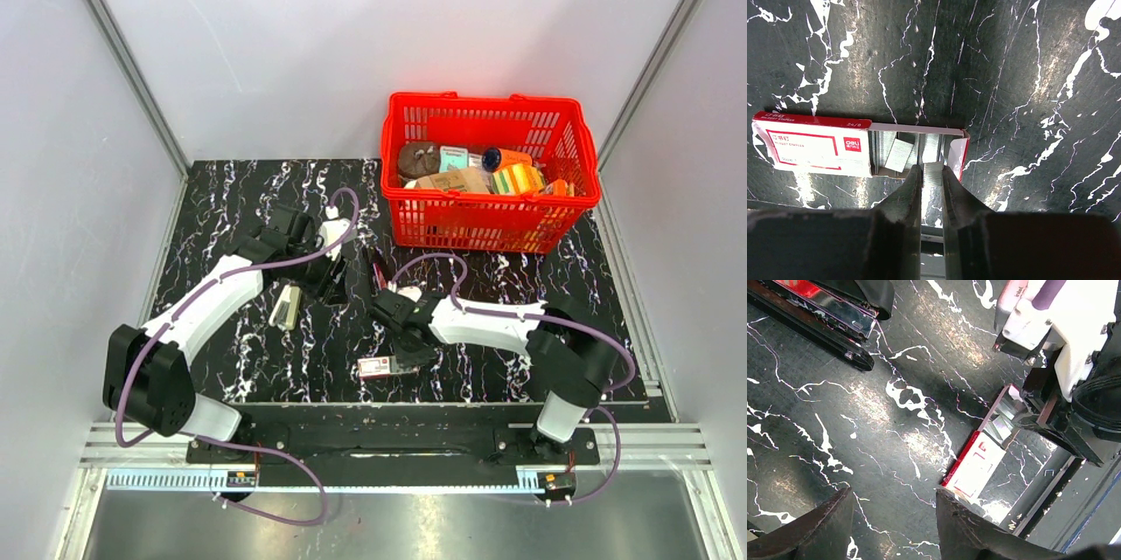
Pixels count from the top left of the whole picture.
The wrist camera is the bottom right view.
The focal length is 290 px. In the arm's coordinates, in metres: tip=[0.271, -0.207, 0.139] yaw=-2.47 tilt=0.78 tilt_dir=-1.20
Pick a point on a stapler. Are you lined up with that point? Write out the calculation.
Stapler: pixel (819, 305)
Spot straight below the gripper: (856, 461)
Gap right in the picture ≈ -0.034 m
Gap up in the picture ≈ 0.126 m
Picture right, in the arm's axes = (cos(yaw), sin(yaw)) = (cos(-2.47), sin(-2.47)) = (-0.783, -0.622)
Picture up, in the arm's axes = (-sin(yaw), cos(yaw)) = (0.622, -0.783)
Move = gap right · picture right + gap up · picture up = -0.034 · (-0.783, -0.622) + 0.126 · (0.622, -0.783) = (0.105, -0.078) m
New position = tip + move = (0.271, -0.207) + (0.105, -0.078) = (0.376, -0.285) m
Distance to move = √(0.105² + (-0.078)²) = 0.131 m
Lined up (within 0.02 m)? 0.131 ≥ 0.02, so no
